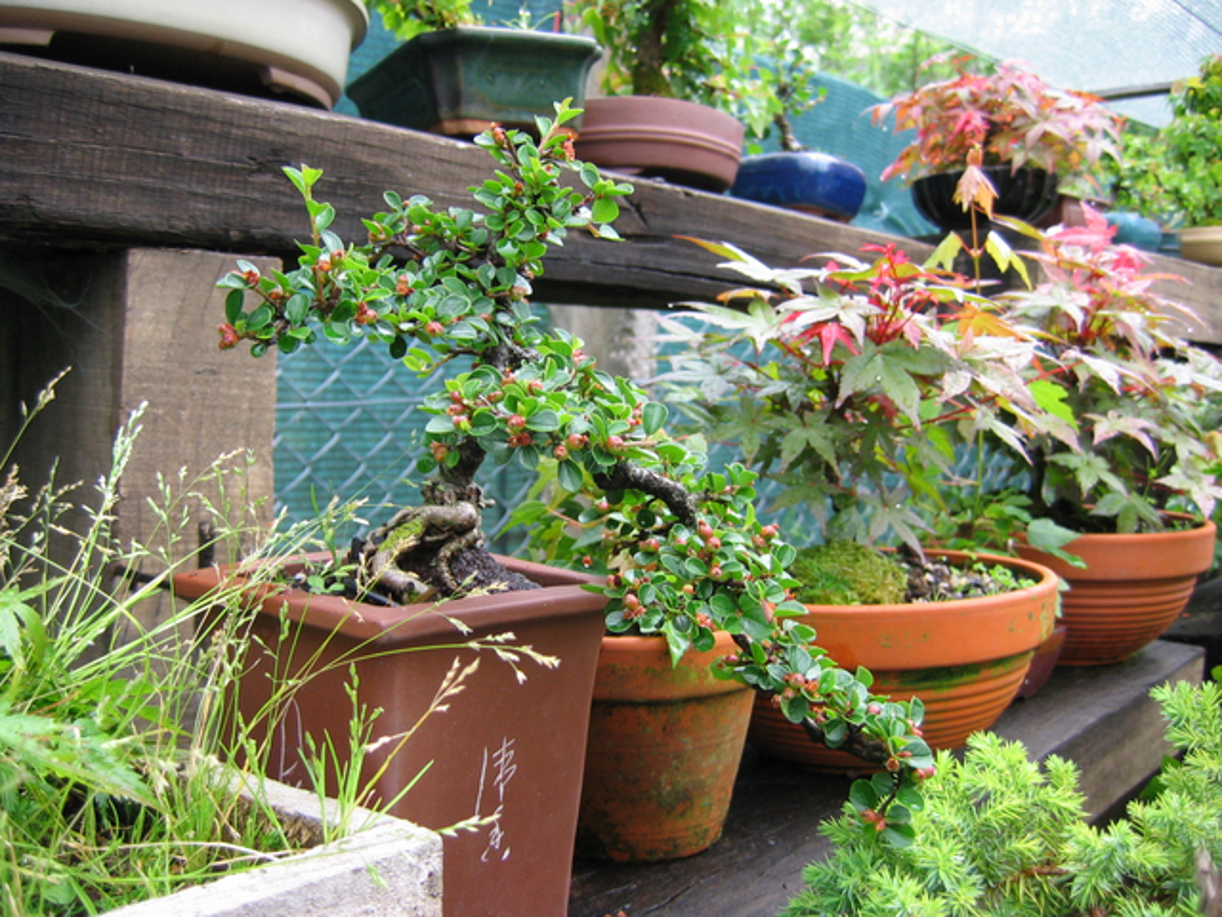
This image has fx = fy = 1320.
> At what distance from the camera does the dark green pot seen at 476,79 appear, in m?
1.030 meters
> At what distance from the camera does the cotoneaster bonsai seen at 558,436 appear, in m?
0.688 meters
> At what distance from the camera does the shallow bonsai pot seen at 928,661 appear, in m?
0.939 meters
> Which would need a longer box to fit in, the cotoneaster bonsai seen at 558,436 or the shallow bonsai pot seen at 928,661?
the cotoneaster bonsai
